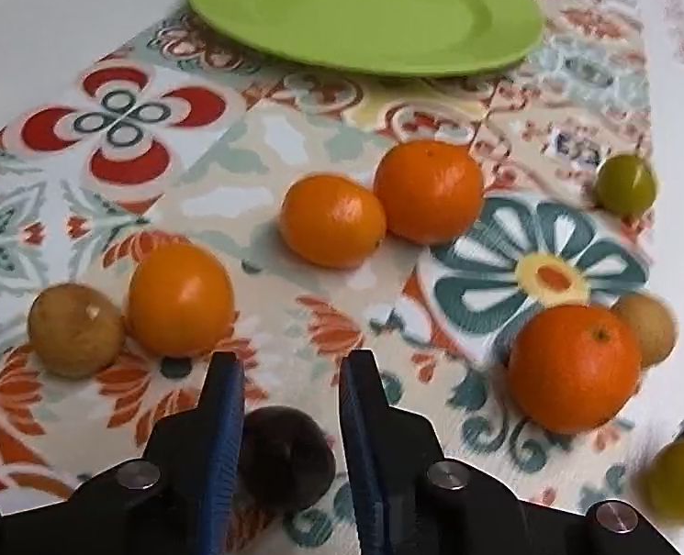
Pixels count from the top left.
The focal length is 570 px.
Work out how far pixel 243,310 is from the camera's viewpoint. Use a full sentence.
In camera coordinates, pixel 243,310 has a depth of 0.181 m.
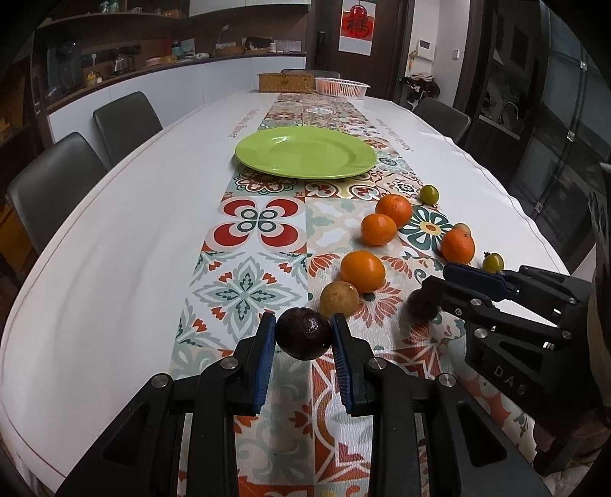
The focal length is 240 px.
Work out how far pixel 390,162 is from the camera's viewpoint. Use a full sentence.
In camera coordinates, pixel 390,162 has a depth of 0.367 m.
